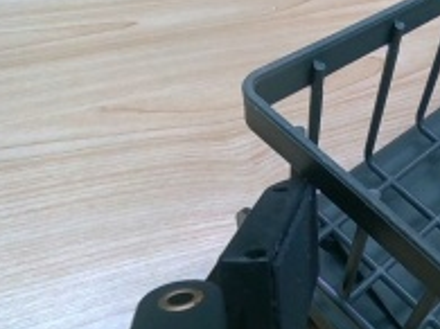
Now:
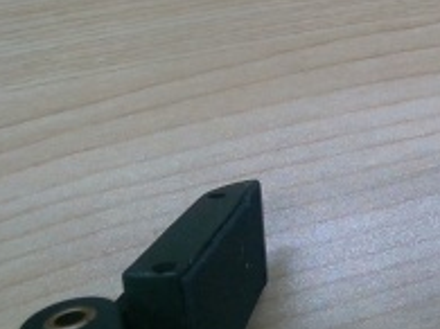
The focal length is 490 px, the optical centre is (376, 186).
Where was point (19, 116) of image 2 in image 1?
out of view
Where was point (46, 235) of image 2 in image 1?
out of view
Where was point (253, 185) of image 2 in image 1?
on the gripper
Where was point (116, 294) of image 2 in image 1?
on the gripper
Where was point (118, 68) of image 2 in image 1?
out of view
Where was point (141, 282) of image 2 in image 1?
on the gripper
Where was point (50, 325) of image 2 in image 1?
on the gripper
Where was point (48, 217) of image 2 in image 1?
out of view
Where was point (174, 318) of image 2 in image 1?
on the gripper
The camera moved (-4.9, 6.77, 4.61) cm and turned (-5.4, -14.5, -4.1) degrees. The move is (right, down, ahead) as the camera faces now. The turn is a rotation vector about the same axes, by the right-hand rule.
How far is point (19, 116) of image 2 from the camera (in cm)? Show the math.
Match in image 1: out of view, so can't triangulate
Depth by eye ≈ 12.7 cm
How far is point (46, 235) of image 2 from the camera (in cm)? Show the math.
Match in image 1: out of view, so can't triangulate
Depth by eye ≈ 11.1 cm
